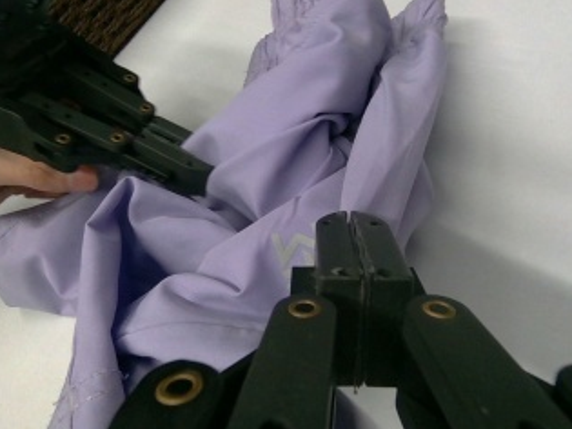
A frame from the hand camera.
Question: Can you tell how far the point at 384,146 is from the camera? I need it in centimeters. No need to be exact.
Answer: 14 cm

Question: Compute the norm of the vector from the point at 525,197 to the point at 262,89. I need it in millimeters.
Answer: 125 mm

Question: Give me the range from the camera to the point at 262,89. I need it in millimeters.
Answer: 190 mm

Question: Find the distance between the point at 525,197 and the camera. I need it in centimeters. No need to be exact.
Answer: 15 cm

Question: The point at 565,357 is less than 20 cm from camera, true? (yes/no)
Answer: Yes

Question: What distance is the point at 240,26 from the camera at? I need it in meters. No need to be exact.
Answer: 0.31 m

